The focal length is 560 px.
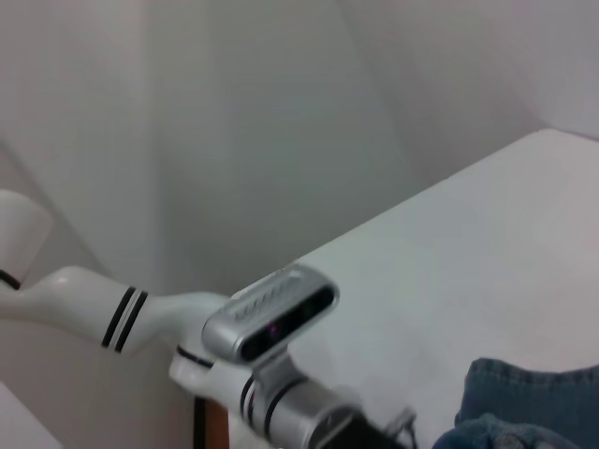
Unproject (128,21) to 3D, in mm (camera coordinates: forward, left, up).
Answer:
(1330, 412, 477)

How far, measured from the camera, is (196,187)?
1628 mm

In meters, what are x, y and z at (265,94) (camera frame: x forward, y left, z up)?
(1.412, 0.101, 0.326)

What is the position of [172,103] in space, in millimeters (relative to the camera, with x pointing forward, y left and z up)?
(1463, 343, 315)

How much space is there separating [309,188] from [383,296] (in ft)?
2.847

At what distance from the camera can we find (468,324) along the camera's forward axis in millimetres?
590

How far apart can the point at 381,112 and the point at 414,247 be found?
2.272 feet

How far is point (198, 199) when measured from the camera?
1652 millimetres

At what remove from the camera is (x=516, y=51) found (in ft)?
2.749

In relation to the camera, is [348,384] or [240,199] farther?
[240,199]

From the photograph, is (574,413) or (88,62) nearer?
(574,413)

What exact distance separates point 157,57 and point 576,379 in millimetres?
1205

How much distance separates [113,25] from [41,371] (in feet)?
2.776

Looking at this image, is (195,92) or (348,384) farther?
(195,92)

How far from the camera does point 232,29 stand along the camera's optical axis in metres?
1.314

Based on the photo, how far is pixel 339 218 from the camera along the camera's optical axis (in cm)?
156.8

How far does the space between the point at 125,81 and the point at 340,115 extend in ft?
1.797

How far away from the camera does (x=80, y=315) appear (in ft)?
1.638

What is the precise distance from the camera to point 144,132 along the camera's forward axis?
1538mm

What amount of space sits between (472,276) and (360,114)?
822 millimetres

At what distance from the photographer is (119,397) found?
1628 mm

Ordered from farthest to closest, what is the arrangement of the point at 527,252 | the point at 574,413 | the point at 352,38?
the point at 352,38
the point at 527,252
the point at 574,413

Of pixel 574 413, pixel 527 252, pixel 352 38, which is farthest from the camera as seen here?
pixel 352 38
